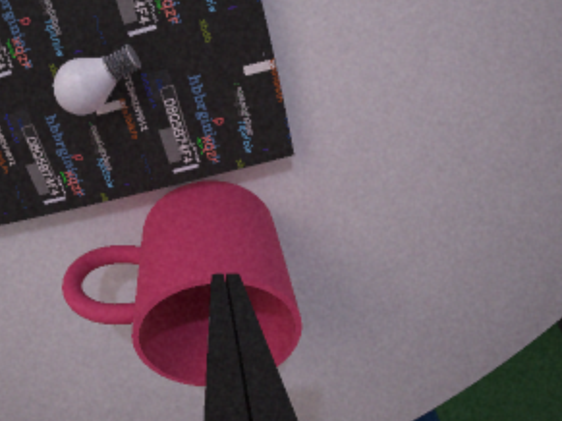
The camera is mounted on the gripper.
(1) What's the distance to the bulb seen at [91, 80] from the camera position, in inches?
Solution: 6.7
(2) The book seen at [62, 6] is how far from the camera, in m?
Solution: 0.169
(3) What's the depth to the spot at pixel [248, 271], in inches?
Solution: 7.4
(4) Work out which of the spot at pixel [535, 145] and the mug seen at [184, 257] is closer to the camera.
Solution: mug seen at [184, 257]
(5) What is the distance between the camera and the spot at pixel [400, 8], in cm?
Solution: 21.1
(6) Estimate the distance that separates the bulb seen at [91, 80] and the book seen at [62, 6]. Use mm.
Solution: 38
